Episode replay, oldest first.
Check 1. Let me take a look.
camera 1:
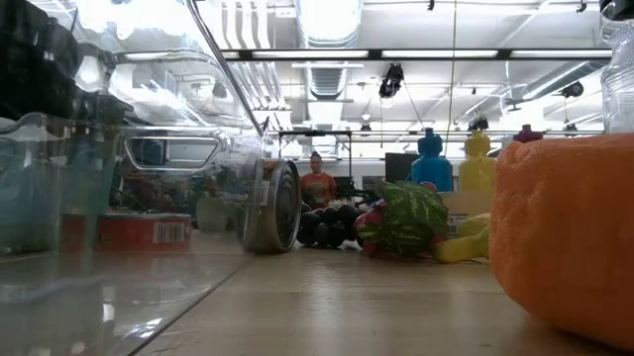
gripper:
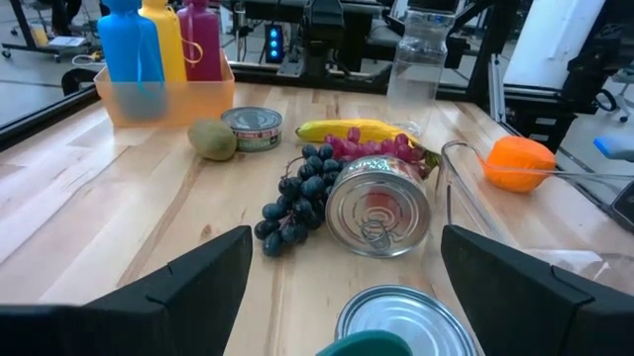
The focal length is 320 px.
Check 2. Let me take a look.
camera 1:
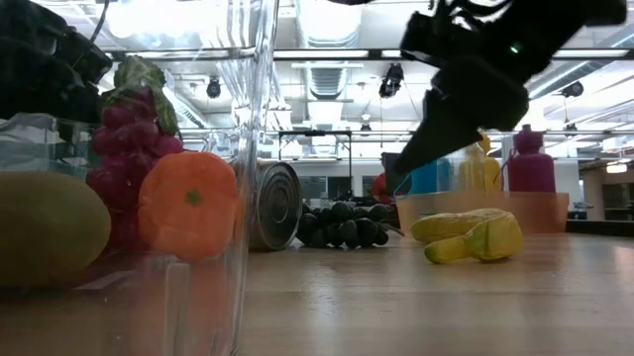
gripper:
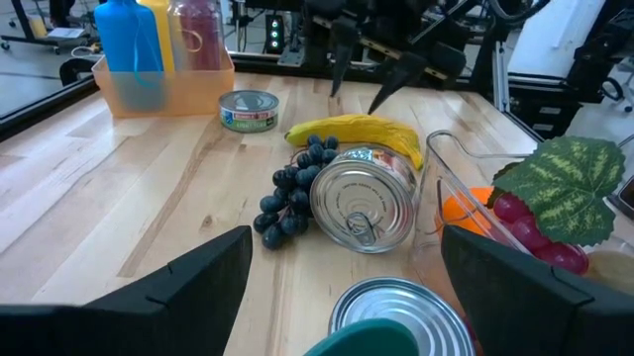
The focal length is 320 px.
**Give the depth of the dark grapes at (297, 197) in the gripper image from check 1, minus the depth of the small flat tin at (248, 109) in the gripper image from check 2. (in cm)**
-14.9

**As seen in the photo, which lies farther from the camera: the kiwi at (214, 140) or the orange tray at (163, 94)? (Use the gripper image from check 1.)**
orange tray

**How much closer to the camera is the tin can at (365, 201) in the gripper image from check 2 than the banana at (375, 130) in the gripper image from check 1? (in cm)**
20.6

